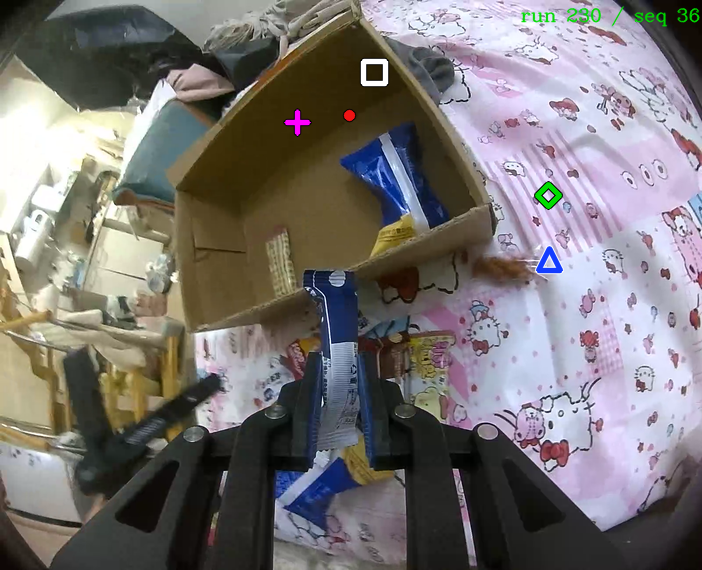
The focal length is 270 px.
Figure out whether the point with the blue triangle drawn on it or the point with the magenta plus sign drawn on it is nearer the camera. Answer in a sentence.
I'd say the point with the blue triangle drawn on it.

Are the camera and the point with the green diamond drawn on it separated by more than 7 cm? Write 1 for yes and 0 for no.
1

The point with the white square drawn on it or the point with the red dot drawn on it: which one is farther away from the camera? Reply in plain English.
Looks like the point with the red dot drawn on it.

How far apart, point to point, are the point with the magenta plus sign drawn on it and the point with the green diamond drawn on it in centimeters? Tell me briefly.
Approximately 24.2 cm.

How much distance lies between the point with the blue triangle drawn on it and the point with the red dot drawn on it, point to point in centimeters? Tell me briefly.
About 23.4 cm.

